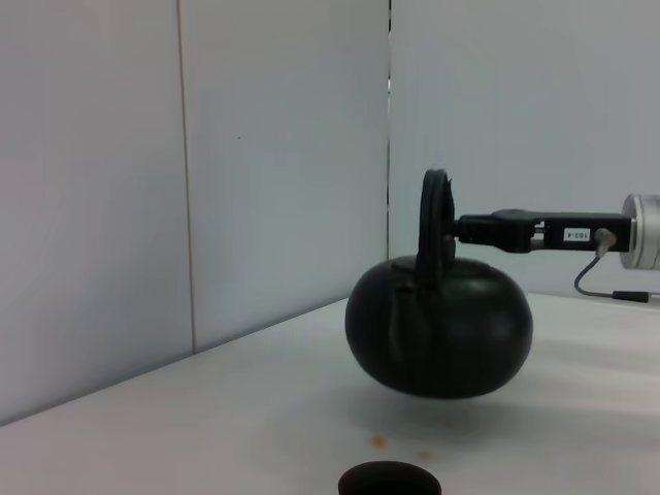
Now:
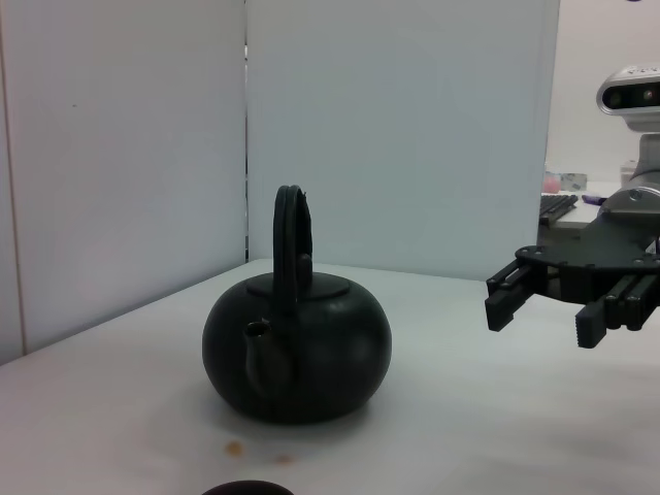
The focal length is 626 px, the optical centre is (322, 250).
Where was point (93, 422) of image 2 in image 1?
[253, 411]
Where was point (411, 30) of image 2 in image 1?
[555, 48]
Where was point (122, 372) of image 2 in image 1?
[276, 372]
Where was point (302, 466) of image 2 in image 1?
[443, 462]
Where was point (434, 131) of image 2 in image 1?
[580, 147]
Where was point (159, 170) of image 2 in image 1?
[308, 193]
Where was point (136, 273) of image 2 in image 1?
[287, 287]
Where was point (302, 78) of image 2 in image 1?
[442, 102]
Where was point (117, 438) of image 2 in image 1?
[274, 426]
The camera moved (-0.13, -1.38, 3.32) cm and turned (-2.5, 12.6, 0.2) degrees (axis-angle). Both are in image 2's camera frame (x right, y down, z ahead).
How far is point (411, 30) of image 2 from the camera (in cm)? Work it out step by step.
Match in image 1: (555, 48)
Lens distortion: small
With the camera's turn undone = (555, 48) rotated by (2.5, -12.6, -0.2) degrees = (409, 29)
Shift in x = 409 − 411 = -2 px, too small to triangulate
Estimated depth ≈ 78.9 cm
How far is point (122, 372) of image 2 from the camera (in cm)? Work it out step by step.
Match in image 1: (276, 372)
Lens distortion: small
With the camera's turn undone = (276, 372) rotated by (2.5, -12.6, -0.2) degrees = (134, 349)
Shift in y = 349 − 372 = -23 px
Pixels from centre = 349 − 250 = 99 px
Depth = (focal length × move down − pixels from centre × move ahead) / shift = (626 × (-1.38) − 99 × 3.32) / (-23) = (-863.88 − 328.68) / (-23) = -1192.56 / (-23) = 51.9 cm
